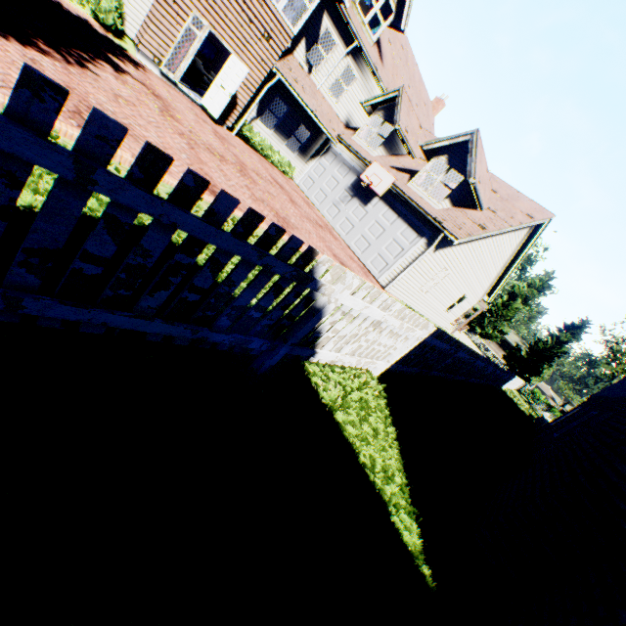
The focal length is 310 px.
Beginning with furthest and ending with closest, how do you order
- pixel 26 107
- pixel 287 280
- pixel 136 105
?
pixel 136 105 → pixel 287 280 → pixel 26 107

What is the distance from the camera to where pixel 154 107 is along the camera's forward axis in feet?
27.5

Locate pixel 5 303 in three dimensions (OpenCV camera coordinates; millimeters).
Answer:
(-1523, -46, 1550)

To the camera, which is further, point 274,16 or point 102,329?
point 274,16

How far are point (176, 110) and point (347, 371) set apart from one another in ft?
33.6

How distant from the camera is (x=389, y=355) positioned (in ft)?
17.1

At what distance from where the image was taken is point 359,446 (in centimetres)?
348

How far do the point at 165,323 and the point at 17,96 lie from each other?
4.49ft

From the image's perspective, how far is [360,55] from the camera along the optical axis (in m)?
15.7

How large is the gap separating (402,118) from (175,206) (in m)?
17.1

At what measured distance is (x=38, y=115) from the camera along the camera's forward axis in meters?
1.14

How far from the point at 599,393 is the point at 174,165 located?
21.2 m

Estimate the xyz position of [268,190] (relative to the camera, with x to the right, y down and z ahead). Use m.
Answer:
(-1.61, -4.43, 11.30)

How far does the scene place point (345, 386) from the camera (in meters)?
4.31

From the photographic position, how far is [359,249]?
50.4 feet

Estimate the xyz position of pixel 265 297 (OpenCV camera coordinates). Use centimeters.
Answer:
(-38, -12, 254)

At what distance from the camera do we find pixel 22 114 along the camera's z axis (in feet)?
3.68

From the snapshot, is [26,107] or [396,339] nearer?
[26,107]

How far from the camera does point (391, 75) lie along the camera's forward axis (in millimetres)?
18297

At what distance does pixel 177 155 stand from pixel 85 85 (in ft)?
6.40

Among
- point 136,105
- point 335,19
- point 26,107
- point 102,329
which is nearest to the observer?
point 26,107

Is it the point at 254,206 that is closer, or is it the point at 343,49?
the point at 254,206

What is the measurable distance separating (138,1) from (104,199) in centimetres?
1237
